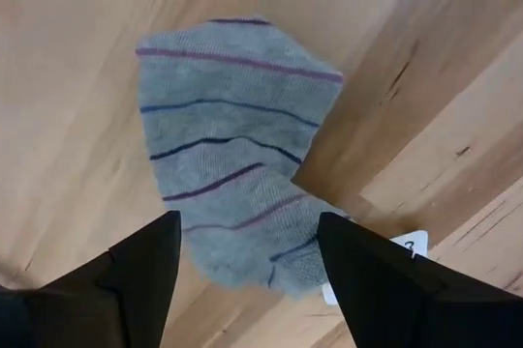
Point to a grey striped sock, then give the depth in m.
(233,165), 0.13 meters

